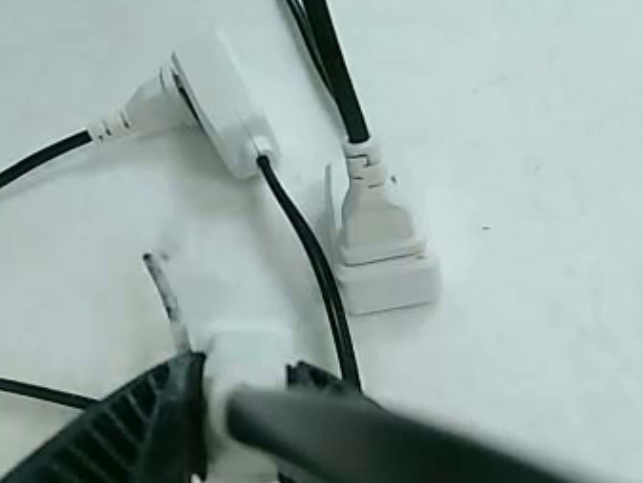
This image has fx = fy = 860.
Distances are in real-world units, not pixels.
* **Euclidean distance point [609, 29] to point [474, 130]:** 2.3 inches
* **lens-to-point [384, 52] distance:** 12.5 inches
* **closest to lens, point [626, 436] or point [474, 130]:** Point [626, 436]
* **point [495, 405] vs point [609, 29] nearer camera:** Point [495, 405]
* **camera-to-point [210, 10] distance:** 13.9 inches
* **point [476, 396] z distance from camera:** 9.4 inches
